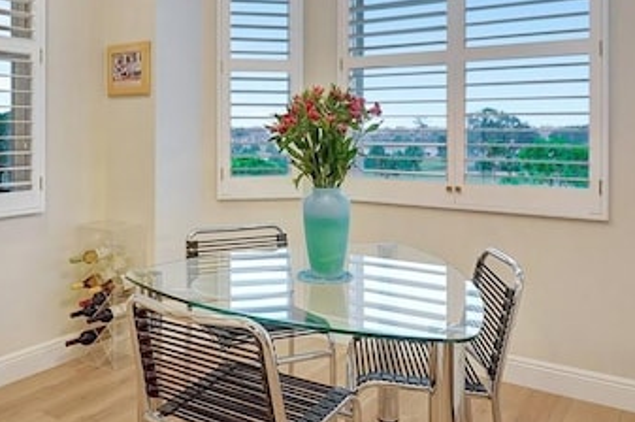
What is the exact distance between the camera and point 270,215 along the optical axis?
3814mm

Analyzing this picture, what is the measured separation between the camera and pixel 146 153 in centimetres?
342

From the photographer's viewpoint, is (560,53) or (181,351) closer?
(181,351)

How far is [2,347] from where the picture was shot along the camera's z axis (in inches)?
123

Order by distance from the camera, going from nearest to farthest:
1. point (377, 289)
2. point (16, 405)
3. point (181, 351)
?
point (181, 351) < point (377, 289) < point (16, 405)

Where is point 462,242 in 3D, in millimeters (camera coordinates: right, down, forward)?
(769, 164, 3373)

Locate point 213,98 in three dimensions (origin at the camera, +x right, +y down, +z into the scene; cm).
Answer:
(-63, -68, 368)

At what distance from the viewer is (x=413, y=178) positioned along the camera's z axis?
11.4 ft

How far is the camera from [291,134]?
6.99 feet

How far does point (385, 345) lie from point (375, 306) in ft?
1.69

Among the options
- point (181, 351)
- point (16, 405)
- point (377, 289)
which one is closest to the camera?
point (181, 351)

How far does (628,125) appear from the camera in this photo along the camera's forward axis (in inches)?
117

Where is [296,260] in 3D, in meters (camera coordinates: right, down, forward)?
(-0.09, 0.19, 2.43)

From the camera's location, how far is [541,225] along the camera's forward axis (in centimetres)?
318

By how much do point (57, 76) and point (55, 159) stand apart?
0.46 meters

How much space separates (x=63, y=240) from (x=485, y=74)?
2.48 meters

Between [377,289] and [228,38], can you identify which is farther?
[228,38]

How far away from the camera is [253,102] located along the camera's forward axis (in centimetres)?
371

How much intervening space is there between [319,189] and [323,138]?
0.60ft

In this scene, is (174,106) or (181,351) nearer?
(181,351)

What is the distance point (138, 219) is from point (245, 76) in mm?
1069

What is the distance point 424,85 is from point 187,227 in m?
1.59

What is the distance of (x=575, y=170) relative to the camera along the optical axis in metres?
3.07
